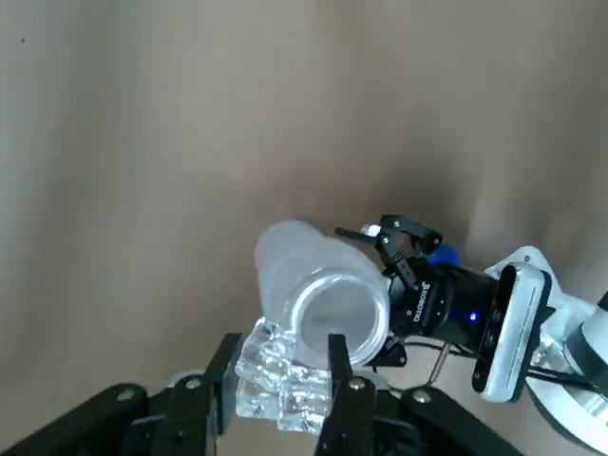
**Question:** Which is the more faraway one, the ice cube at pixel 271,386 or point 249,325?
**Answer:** Point 249,325

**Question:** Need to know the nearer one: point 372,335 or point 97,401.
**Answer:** Point 97,401

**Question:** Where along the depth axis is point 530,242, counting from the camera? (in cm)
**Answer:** About 49.7 centimetres

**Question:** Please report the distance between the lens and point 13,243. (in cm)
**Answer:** About 39.8 centimetres

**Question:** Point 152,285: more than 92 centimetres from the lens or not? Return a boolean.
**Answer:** False

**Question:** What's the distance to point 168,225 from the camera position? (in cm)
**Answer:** About 42.2 centimetres

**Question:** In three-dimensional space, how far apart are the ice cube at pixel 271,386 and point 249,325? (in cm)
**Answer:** About 30.8 centimetres

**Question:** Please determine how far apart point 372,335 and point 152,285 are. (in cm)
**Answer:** About 29.6 centimetres

